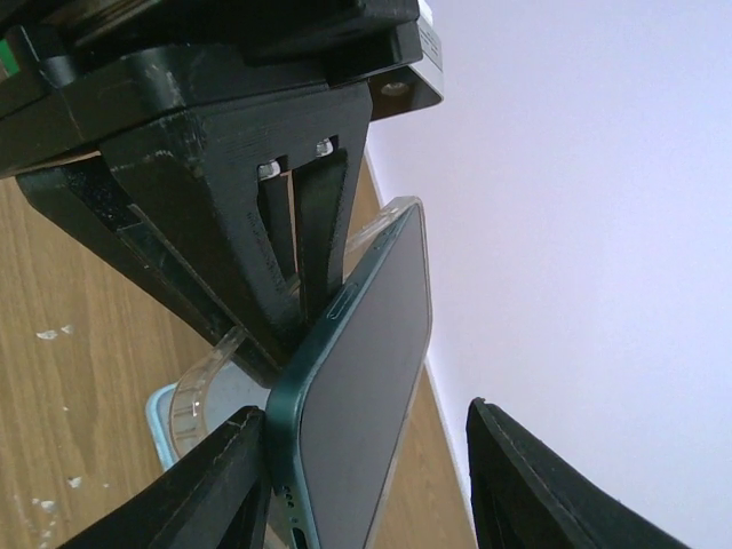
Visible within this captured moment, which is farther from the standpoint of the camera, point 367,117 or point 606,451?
point 606,451

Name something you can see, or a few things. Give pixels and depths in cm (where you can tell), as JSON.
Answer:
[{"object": "light-blue case", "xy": [166, 429]}, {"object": "dark green phone", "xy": [371, 343], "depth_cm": 13.3}]

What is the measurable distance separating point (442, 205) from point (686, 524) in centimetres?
41.1

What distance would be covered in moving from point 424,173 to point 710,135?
0.289 meters

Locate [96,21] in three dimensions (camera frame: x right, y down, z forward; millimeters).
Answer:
(-44, -41, 71)

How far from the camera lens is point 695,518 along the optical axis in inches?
16.59

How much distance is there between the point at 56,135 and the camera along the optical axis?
0.252 ft

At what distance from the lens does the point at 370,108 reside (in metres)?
0.119

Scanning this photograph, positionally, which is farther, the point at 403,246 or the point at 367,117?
the point at 403,246

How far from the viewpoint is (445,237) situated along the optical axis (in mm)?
555

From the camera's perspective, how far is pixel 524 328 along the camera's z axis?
50.5 cm

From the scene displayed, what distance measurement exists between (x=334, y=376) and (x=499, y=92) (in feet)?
1.591

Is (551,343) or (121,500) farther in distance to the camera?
(551,343)

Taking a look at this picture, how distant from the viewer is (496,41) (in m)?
0.497

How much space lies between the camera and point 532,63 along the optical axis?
47.6cm

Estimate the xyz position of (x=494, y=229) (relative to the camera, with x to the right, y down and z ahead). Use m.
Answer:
(0.146, -0.054, 0.517)

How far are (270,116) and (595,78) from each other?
46.4 cm

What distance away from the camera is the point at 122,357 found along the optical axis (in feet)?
0.934
